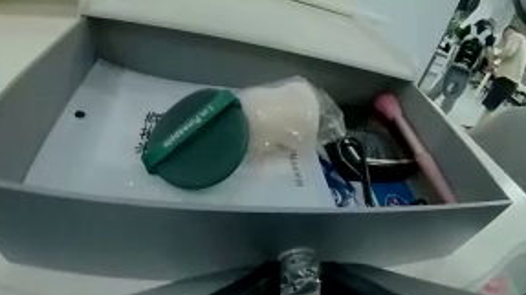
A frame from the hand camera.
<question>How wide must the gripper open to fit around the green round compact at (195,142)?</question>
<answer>5.9 centimetres.</answer>
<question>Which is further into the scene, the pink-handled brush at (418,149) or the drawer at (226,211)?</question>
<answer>The pink-handled brush.</answer>
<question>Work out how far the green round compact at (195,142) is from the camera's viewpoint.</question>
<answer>13.6 centimetres.</answer>
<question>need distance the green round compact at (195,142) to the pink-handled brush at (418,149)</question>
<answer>14.5 centimetres.</answer>
